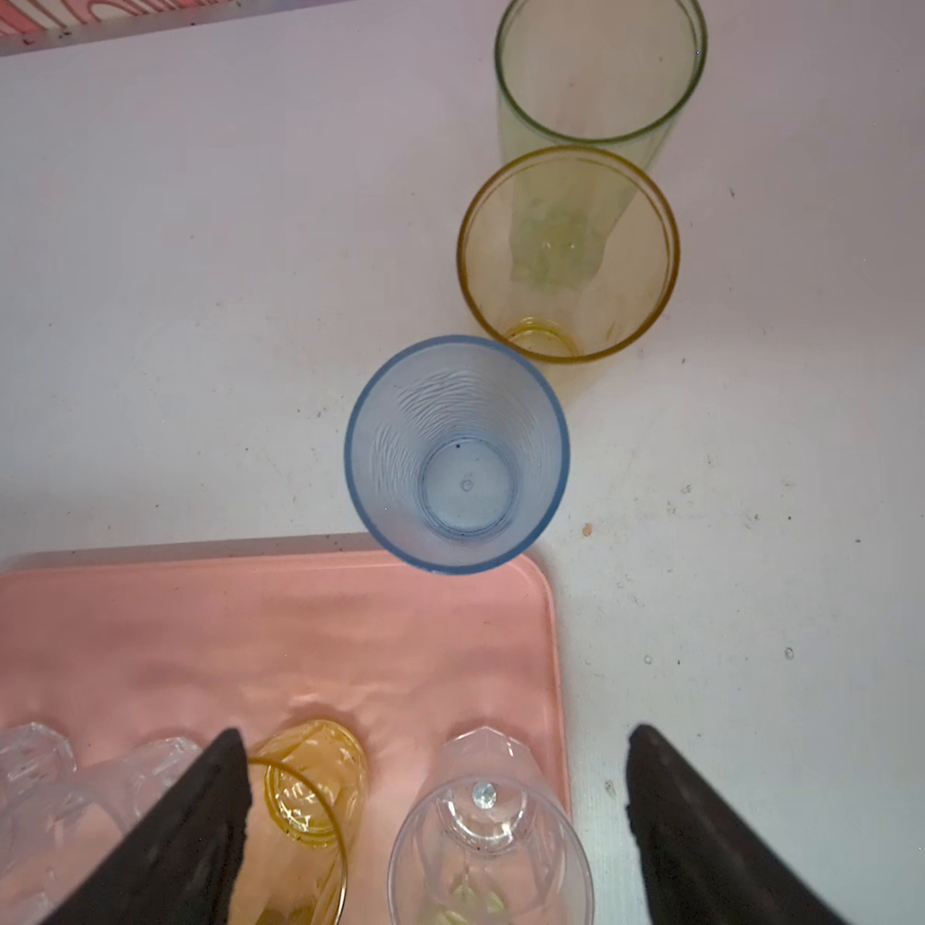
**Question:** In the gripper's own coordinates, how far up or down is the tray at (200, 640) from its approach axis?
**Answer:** 15.7 centimeters down.

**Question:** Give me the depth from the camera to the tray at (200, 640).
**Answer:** 33.3 centimeters.

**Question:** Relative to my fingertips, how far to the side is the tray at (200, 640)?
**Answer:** 15.1 centimeters to the left.

